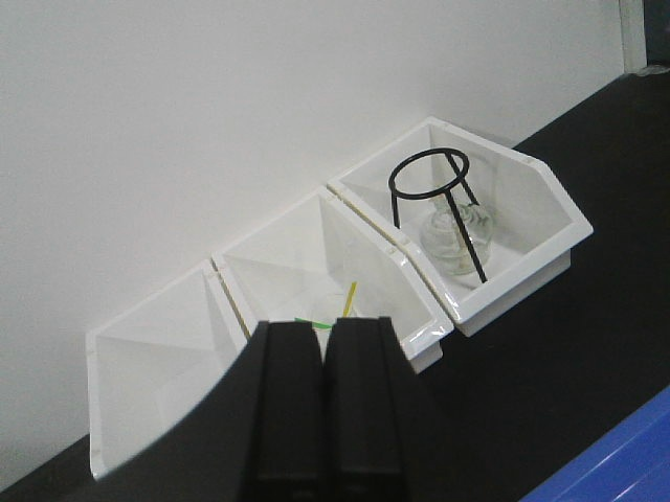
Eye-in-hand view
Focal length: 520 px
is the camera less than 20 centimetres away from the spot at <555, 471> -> No
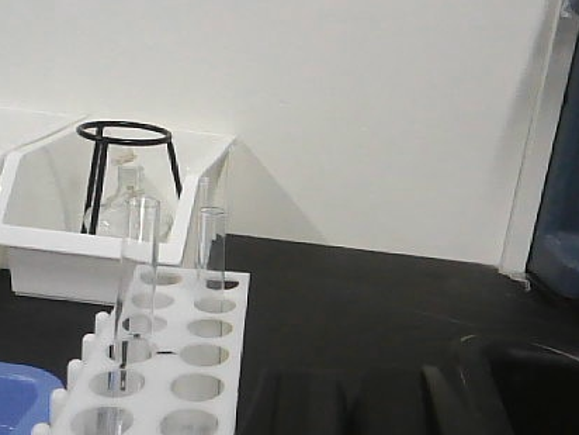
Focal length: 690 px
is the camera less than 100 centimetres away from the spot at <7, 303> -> Yes
